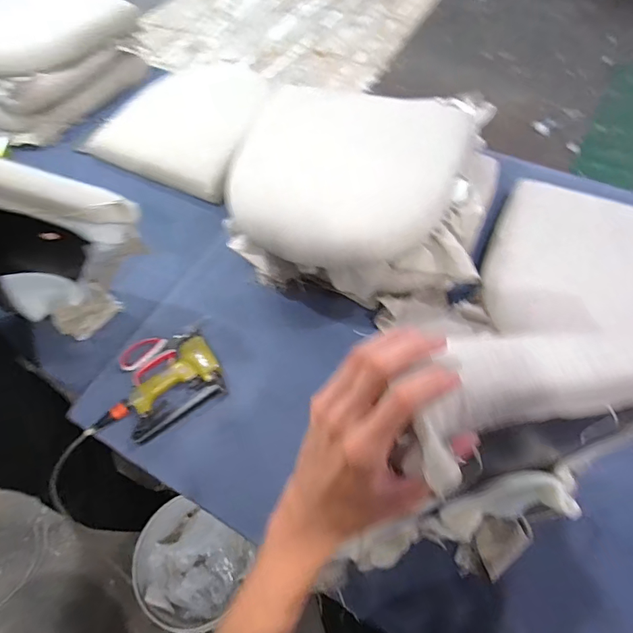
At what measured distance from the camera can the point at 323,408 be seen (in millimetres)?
300

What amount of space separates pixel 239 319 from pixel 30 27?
1.088 meters

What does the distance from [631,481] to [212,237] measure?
3.070ft

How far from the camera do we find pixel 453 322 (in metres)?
0.874

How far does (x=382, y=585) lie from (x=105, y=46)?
62.85 inches

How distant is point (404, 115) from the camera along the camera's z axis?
0.833m

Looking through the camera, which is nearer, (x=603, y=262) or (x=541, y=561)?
(x=541, y=561)

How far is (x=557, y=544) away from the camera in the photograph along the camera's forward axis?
27.06 inches

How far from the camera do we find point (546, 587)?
66.4 cm

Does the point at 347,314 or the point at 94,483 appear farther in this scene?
the point at 94,483

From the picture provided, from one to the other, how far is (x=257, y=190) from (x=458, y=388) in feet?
2.060

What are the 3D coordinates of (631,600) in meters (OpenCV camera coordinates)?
(0.449, 0.405, 0.621)

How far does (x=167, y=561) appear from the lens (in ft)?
3.761

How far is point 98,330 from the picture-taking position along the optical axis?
36.97 inches

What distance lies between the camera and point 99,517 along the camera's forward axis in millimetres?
1099

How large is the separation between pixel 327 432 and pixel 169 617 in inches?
42.29

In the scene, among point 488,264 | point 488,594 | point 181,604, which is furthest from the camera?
point 181,604

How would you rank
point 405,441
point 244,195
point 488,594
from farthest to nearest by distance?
point 244,195
point 488,594
point 405,441

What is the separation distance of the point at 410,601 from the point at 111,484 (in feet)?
2.713

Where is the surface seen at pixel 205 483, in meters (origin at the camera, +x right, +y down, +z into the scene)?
(-0.195, 0.292, 0.771)

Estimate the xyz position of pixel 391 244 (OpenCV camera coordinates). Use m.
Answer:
(0.143, -0.138, 0.833)

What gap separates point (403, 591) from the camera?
2.075 ft

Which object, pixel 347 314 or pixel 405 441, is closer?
pixel 405 441
